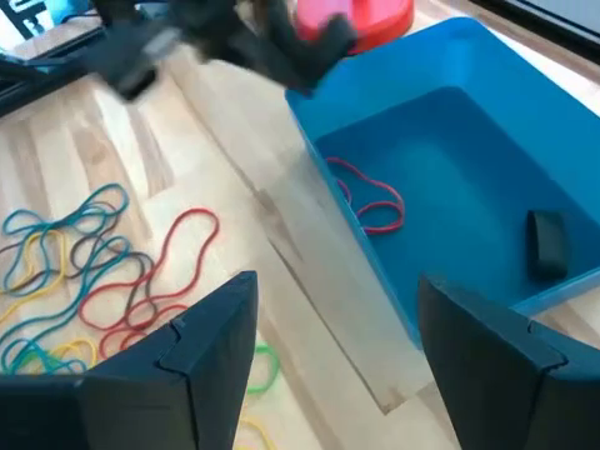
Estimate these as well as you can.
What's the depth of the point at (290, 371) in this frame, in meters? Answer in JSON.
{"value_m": 0.288}
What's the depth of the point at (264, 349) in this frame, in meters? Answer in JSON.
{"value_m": 0.301}
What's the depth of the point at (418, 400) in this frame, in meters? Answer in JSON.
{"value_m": 0.261}
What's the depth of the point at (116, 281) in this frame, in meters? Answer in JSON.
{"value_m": 0.360}
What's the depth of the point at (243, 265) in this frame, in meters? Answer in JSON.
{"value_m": 0.345}
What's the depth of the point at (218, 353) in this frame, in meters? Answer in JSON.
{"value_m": 0.071}
